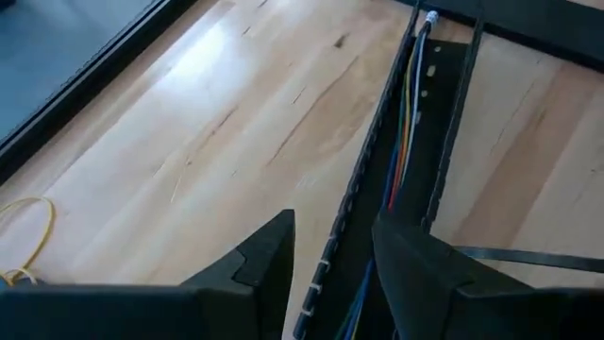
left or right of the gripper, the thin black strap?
right
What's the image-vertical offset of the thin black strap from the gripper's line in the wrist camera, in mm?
down by 59
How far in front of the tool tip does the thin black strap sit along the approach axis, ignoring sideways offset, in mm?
60
